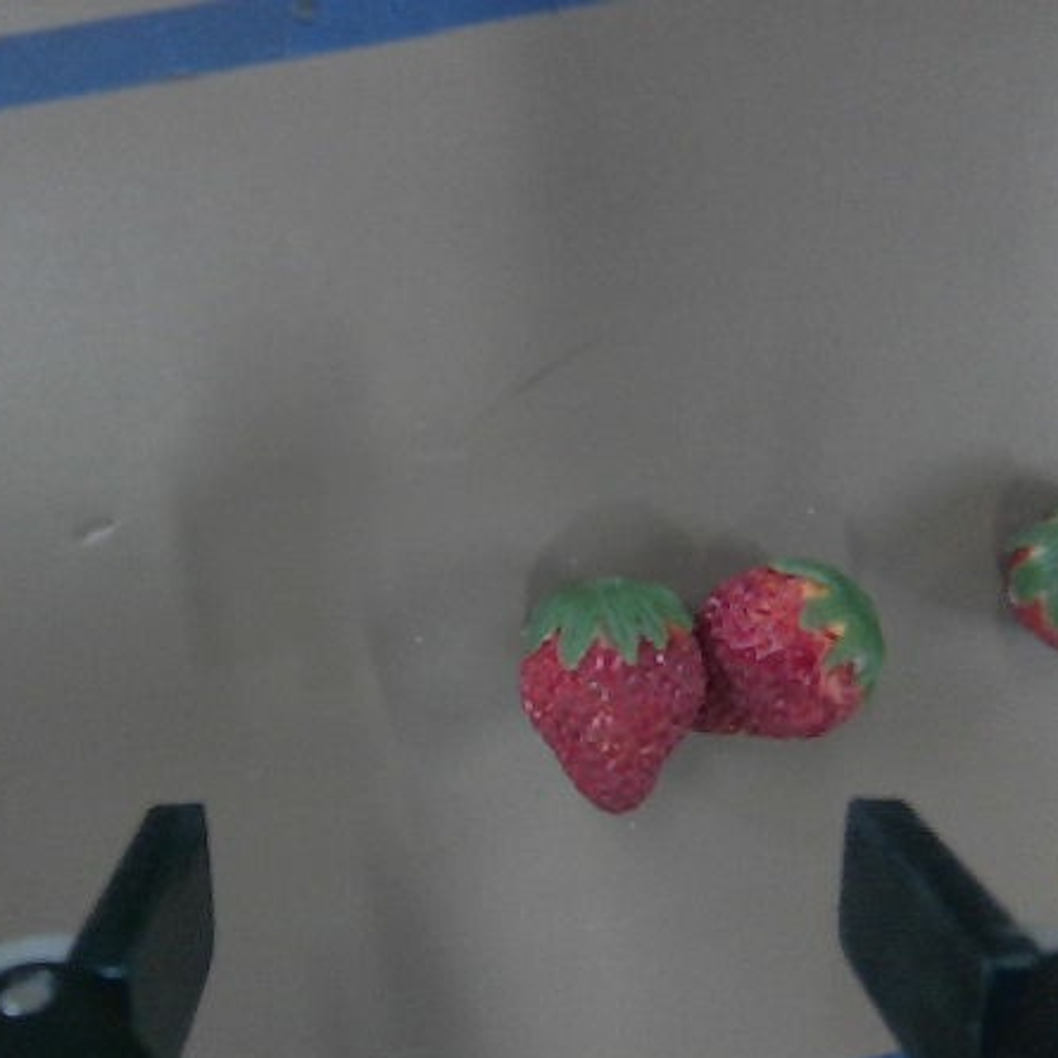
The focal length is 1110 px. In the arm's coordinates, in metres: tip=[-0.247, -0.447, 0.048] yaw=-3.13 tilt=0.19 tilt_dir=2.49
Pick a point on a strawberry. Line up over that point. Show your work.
Strawberry: at (612, 671)
Spot straight below the gripper: (469, 684)
Gap right in the picture ≈ 0.019 m
Gap up in the picture ≈ 0.014 m
Picture right, in the arm's axes = (cos(yaw), sin(yaw)) = (cos(-3.13), sin(-3.13)) = (-1.000, -0.012)
Picture up, in the arm's axes = (-sin(yaw), cos(yaw)) = (0.012, -1.000)
Move = gap right × picture right + gap up × picture up = 0.019 × (-1.000, -0.012) + 0.014 × (0.012, -1.000) = (-0.019, -0.014) m
Goal = tip + move = (-0.247, -0.447) + (-0.019, -0.014) = (-0.266, -0.461) m
Length of the move = √((-0.019)² + (-0.014)²) = 0.024 m
Lined up before moving (within 0.02 m)? 0.024 ≥ 0.02, so no
